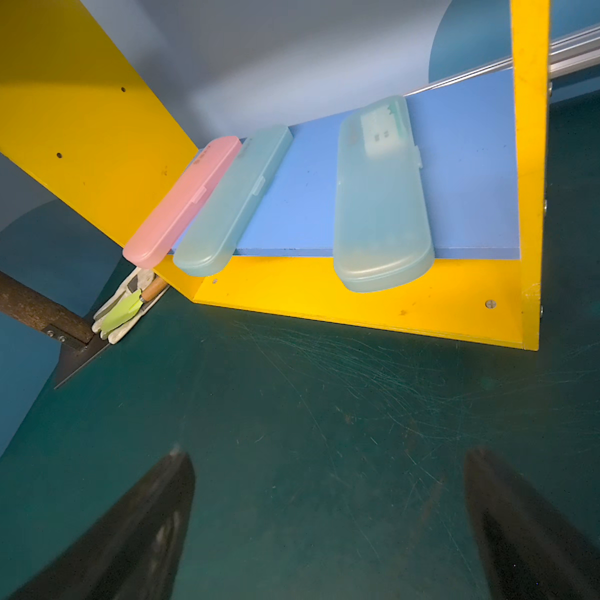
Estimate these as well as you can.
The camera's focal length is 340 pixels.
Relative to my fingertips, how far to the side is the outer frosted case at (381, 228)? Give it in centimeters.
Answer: 4 centimeters to the right or so.
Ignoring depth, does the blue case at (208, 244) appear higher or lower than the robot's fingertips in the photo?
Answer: In the photo, the blue case at (208, 244) appears higher than the robot's fingertips.
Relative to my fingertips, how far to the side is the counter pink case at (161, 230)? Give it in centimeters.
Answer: 21 centimeters to the left or so.
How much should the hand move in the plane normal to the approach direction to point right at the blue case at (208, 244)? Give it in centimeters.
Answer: Shift 13 centimeters to the left and 4 centimeters down.
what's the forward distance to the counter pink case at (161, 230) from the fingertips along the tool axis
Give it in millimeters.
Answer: 348 millimeters.
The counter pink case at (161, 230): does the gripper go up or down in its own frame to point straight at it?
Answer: Go down.
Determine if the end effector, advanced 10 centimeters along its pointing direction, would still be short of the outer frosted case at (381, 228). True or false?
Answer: true
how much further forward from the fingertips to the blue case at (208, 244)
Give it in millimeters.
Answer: 275 millimeters along the approach axis.
